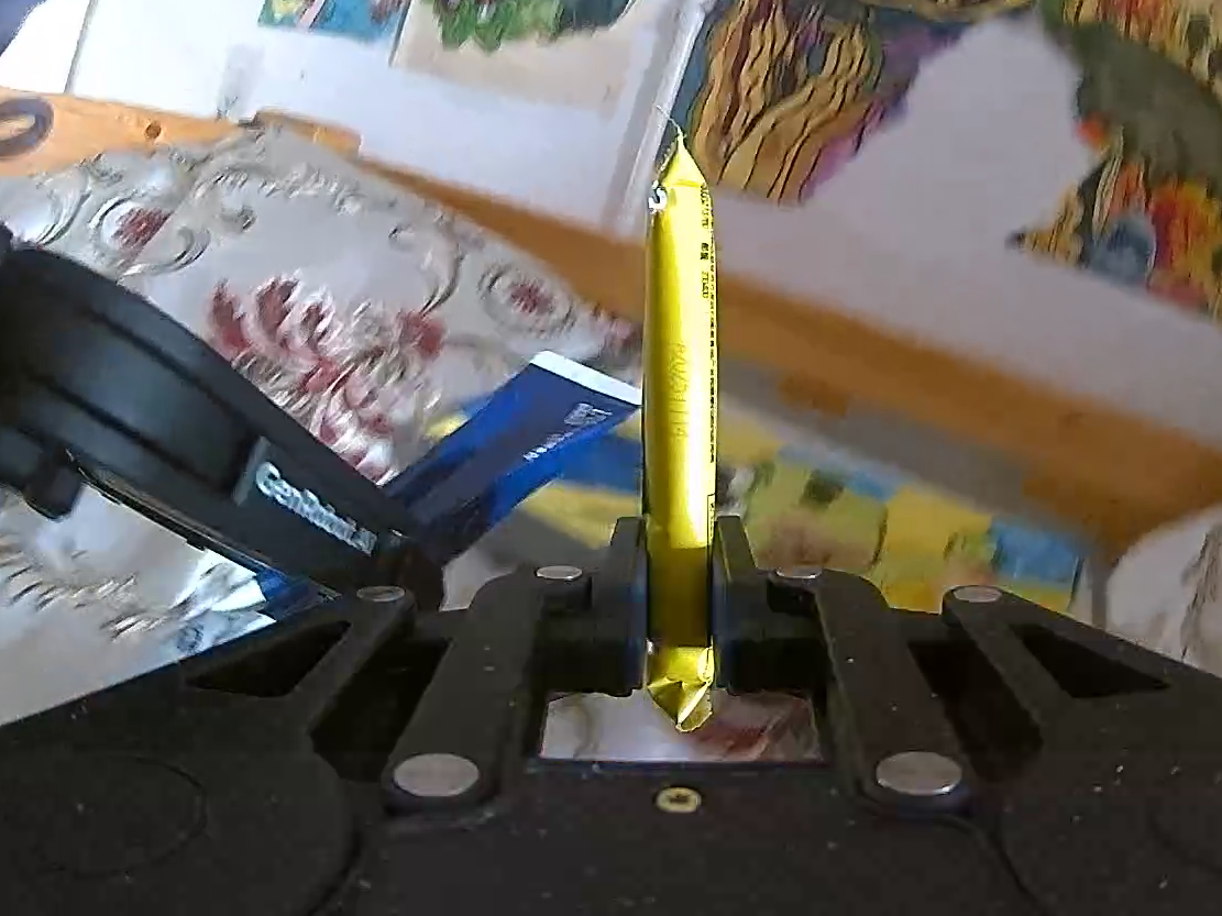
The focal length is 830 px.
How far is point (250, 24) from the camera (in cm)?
85.1
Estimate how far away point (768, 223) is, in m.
0.65
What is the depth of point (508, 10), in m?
0.72
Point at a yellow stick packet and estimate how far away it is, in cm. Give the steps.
Pixel: (679, 230)
Edges: (645, 432), (716, 432)
Apparent span = 716 - 645 = 71 px
Physical span ~ 1.1 cm
Depth = focal length * physical span / apparent span = 830 * 1.1 / 71 = 12.9 cm
